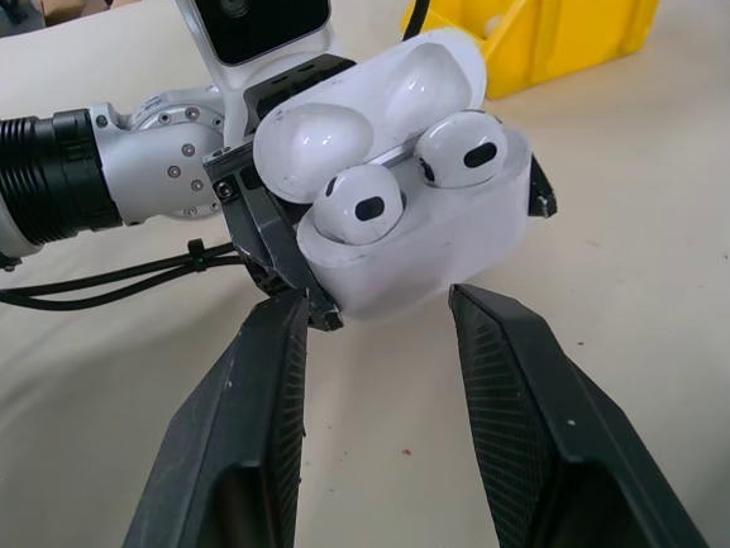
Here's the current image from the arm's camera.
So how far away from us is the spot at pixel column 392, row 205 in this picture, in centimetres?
10.0 cm
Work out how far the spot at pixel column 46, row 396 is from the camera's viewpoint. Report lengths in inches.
9.1 in
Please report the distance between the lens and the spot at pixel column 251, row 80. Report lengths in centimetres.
16.7 cm
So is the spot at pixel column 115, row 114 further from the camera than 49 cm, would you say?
no
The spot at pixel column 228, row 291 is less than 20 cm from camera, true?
no
